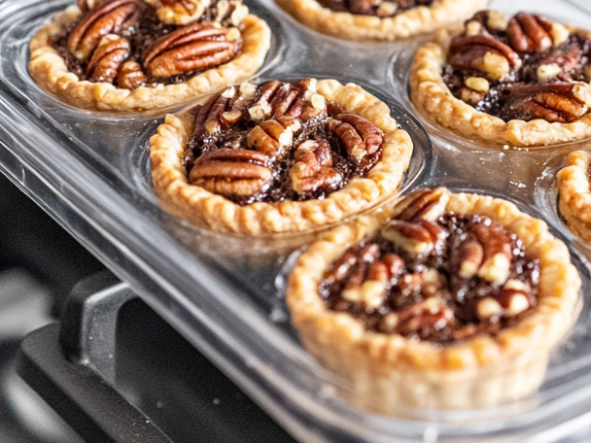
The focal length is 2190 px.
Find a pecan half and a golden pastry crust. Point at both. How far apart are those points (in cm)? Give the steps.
Pecan half: at (191, 50), depth ≈ 60.4 cm
Golden pastry crust: at (436, 363), depth ≈ 51.5 cm
Gap in the image plane ≈ 10.5 cm
Depth gap = 60.4 - 51.5 = 8.9 cm
Straight-line distance = sqrt(gap in the image plane^2 + depth gap^2) = sqrt(10.5^2 + 8.9^2) = 13.8 cm
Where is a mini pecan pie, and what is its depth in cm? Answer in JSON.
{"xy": [436, 302], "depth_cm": 53.5}
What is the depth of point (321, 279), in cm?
54.2
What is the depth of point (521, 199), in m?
0.585
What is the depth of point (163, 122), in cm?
59.0
